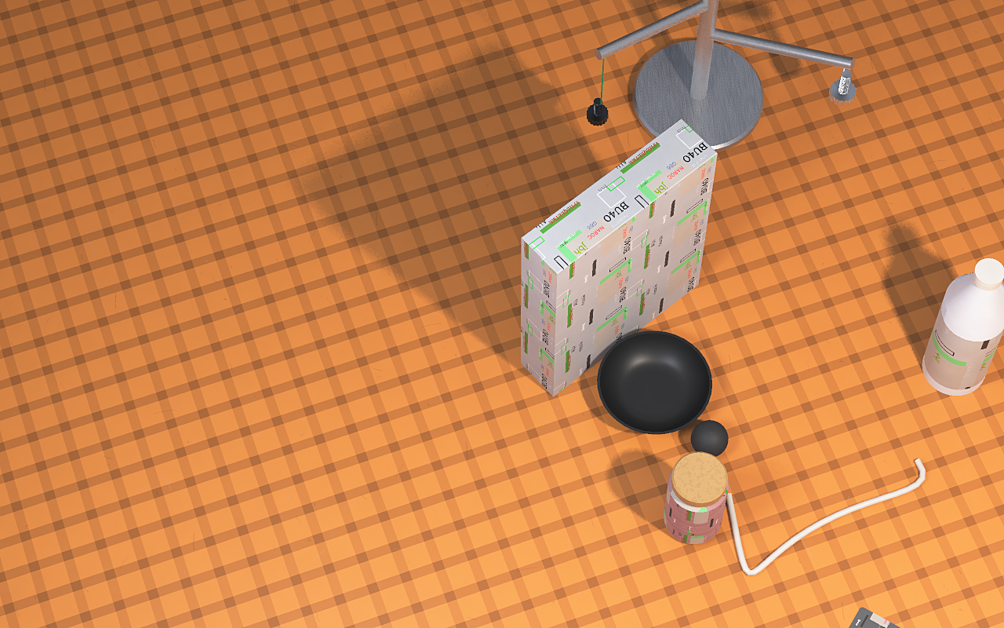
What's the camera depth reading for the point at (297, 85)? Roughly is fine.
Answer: 2.7 m
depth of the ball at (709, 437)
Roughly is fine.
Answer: 2.5 m
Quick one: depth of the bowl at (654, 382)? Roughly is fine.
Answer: 2.5 m
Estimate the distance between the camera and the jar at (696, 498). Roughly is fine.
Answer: 2.3 m
